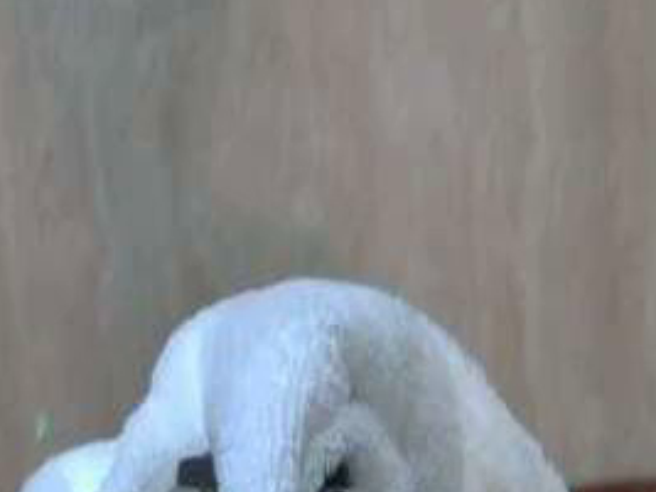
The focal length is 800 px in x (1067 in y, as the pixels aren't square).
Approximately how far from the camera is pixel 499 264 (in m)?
0.403

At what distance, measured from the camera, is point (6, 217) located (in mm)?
370

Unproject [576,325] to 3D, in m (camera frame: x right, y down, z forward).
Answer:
(0.120, 0.029, 0.413)

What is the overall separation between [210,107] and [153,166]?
34mm

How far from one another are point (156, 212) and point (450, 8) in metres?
0.155

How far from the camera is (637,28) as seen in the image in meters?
0.387

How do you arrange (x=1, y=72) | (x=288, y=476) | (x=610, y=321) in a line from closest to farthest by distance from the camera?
1. (x=288, y=476)
2. (x=1, y=72)
3. (x=610, y=321)

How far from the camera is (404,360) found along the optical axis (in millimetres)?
200

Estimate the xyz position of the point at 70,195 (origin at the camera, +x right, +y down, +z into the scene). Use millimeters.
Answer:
(-125, -18, 371)

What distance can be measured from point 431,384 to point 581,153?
22.3 cm

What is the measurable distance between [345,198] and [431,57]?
0.063 meters

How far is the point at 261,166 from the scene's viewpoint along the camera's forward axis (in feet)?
1.244

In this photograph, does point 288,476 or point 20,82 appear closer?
point 288,476

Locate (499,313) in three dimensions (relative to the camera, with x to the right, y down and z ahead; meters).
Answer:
(0.082, 0.025, 0.408)

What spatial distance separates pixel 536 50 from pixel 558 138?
0.111 ft

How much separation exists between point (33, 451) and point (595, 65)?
309mm

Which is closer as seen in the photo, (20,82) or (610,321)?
(20,82)

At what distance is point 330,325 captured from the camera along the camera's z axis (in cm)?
19.1

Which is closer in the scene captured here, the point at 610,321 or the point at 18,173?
the point at 18,173

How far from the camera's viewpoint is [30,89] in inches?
14.14

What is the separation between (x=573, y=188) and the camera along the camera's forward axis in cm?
39.9

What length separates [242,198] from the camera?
38.1 centimetres

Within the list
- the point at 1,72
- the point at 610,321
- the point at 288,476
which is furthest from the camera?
the point at 610,321
